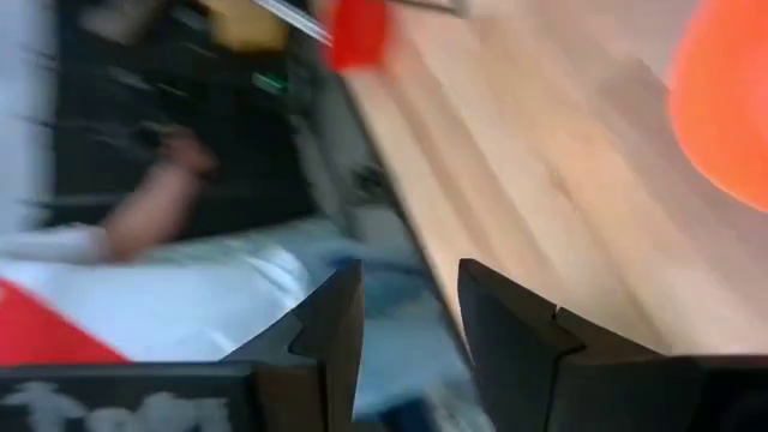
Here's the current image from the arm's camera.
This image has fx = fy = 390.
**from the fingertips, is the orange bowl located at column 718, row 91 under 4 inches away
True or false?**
False.

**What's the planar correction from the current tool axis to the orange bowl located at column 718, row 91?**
5.9 inches to the right, then 1.8 inches up.

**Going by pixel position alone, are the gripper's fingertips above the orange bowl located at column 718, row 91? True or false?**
False.

